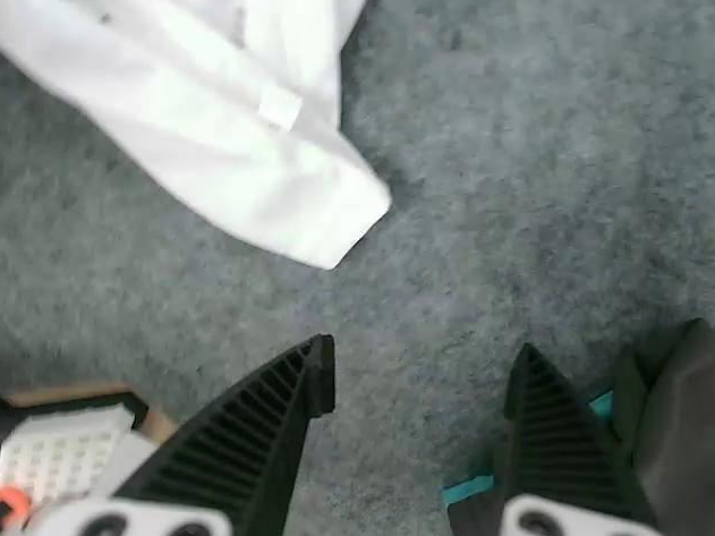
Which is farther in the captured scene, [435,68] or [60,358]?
[60,358]

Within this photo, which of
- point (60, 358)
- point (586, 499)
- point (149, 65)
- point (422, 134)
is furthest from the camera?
point (60, 358)

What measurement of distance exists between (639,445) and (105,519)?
0.720ft

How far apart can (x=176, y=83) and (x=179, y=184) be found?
41 millimetres

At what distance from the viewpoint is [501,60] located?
206 mm

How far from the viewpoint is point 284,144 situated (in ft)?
0.670

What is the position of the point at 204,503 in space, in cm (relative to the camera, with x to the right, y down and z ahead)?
(-2.4, 3.7, 8.0)

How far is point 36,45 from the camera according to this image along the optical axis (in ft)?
0.602

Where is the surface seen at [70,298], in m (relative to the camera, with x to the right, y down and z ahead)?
(-0.130, 0.014, 0.237)

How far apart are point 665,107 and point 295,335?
0.194m

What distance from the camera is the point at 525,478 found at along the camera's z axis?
83 millimetres

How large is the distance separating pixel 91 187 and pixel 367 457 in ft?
0.617

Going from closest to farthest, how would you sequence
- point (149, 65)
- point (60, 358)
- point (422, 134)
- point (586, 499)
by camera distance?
point (586, 499), point (149, 65), point (422, 134), point (60, 358)

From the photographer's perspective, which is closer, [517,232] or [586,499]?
[586,499]

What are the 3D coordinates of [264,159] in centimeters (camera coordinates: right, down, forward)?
(-3.7, -4.4, 20.7)

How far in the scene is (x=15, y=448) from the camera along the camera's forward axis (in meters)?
0.247

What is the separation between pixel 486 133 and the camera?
216 millimetres

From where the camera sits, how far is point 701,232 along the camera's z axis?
23.6cm

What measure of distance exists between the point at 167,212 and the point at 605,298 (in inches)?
8.17

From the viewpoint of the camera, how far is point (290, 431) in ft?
0.340

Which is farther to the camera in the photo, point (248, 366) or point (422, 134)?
point (248, 366)

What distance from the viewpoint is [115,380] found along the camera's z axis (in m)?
0.253

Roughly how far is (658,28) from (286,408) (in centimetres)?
21.1
